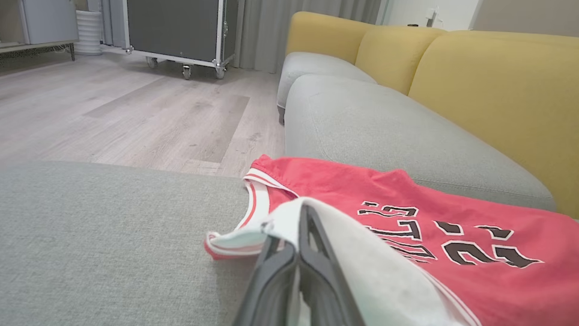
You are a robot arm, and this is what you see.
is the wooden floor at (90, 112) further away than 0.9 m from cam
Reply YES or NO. YES
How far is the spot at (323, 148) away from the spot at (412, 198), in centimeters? 30.0 cm
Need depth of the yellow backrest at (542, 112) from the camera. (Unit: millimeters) 739 mm
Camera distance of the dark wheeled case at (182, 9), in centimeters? 220.9 cm
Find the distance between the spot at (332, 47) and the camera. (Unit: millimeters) 2582 mm
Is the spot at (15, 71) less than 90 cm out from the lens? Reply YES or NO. NO
